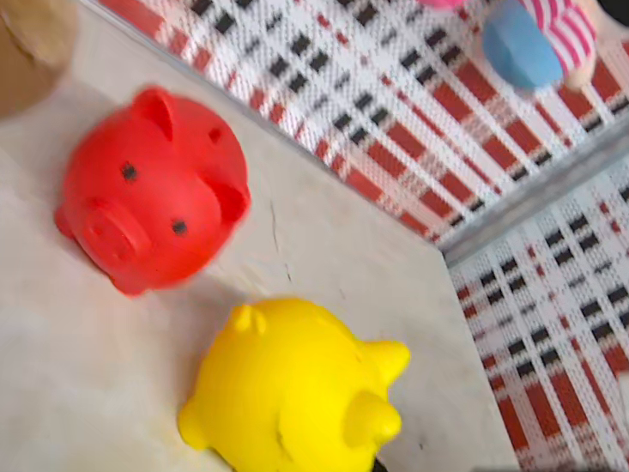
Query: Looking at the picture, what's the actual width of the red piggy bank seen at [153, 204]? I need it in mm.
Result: roughly 107 millimeters
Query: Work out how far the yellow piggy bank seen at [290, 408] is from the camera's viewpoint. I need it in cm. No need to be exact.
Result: roughly 30 centimeters
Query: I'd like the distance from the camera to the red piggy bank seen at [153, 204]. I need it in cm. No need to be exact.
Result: roughly 30 centimeters
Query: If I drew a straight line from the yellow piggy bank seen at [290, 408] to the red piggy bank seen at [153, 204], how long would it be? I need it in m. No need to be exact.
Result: roughly 0.12 meters
